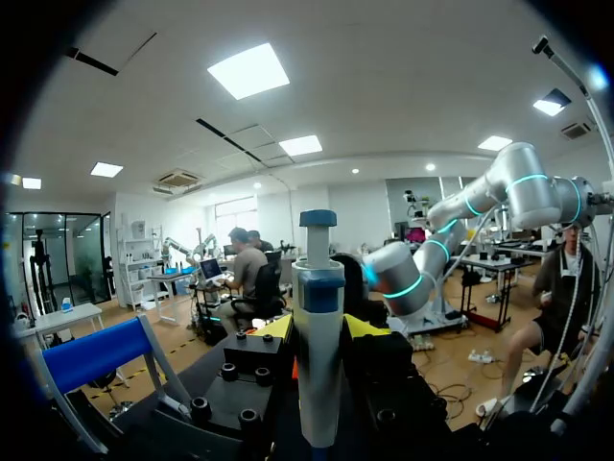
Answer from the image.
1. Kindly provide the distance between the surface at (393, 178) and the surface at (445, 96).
3469 mm
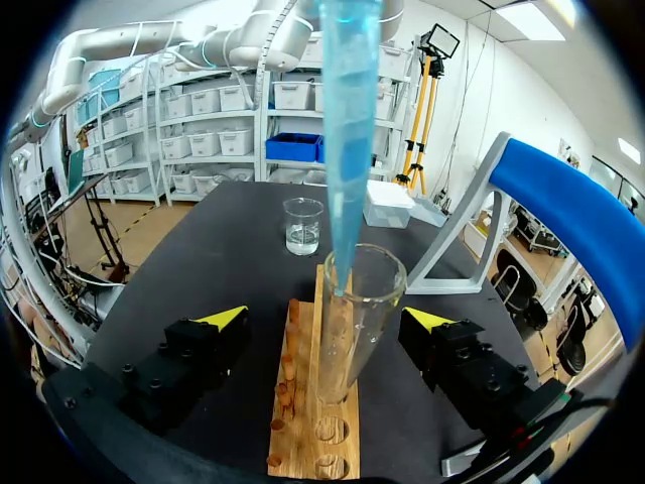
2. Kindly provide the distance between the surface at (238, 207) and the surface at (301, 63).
1434 mm
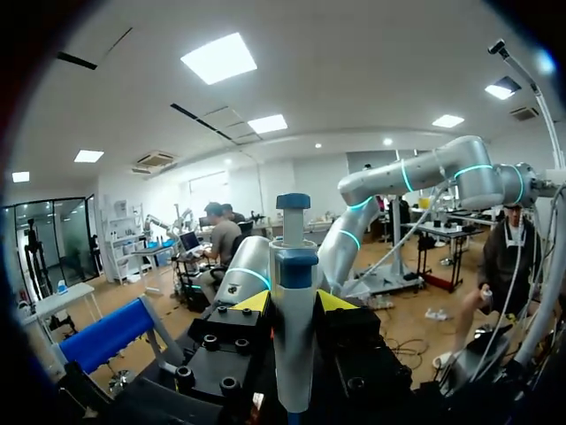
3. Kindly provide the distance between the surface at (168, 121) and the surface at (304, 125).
2408 mm
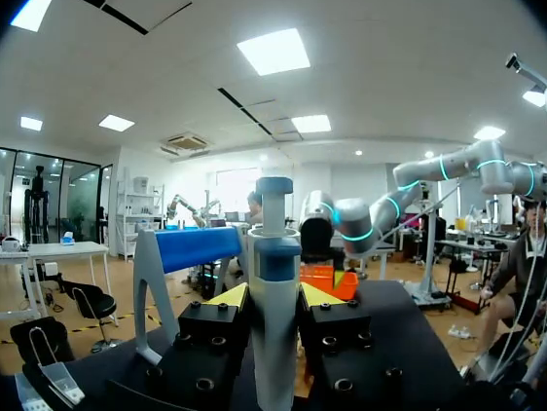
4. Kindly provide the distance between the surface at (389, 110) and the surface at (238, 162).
4001 mm
